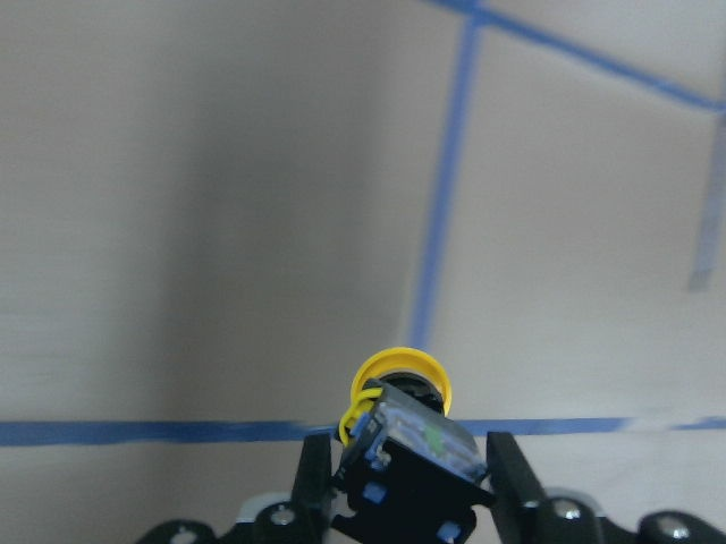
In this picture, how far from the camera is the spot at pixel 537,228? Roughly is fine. 343 millimeters
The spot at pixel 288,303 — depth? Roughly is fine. 299 millimeters
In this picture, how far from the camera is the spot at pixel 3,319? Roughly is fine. 235 millimeters
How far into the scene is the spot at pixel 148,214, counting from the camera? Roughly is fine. 270 millimeters
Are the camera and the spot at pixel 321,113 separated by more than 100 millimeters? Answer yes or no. yes
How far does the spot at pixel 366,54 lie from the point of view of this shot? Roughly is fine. 316 millimeters
